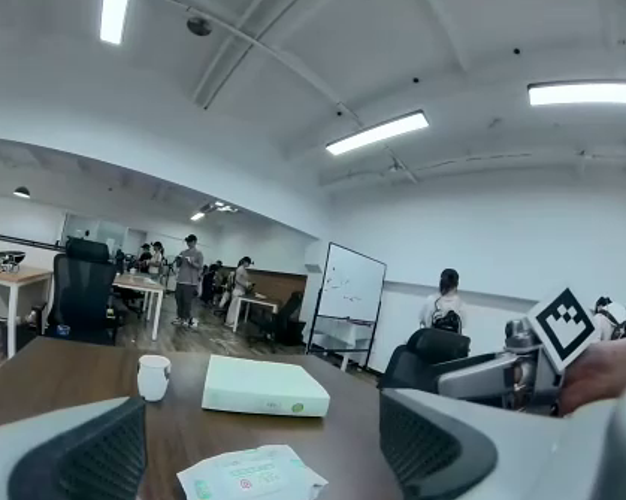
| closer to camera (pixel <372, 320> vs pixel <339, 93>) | Pixel <339, 93>. |
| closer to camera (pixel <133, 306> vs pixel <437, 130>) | Pixel <437, 130>. |
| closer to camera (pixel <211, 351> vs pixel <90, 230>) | Pixel <211, 351>. |
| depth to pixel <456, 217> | 3.09 m. |
